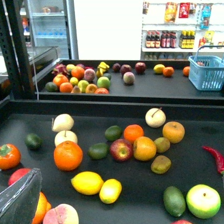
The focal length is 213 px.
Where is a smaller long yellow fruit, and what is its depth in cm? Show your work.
Pixel: (110, 191)
Edges: (104, 203), (116, 180)
Apparent size = √((116 - 104)² + (203 - 180)²) = 26 px
True size ≈ 7.4 cm
Depth = focal length × true size / apparent size = 213 × 7.4 / 26 = 60.6 cm
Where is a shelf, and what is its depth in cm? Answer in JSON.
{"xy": [140, 214], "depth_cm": 57.5}
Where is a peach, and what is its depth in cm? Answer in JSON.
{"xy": [60, 221], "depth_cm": 49.3}
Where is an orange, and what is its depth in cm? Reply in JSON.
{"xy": [68, 155], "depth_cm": 68.8}
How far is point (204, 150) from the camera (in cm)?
82.9
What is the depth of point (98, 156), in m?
0.76
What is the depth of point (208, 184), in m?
0.67
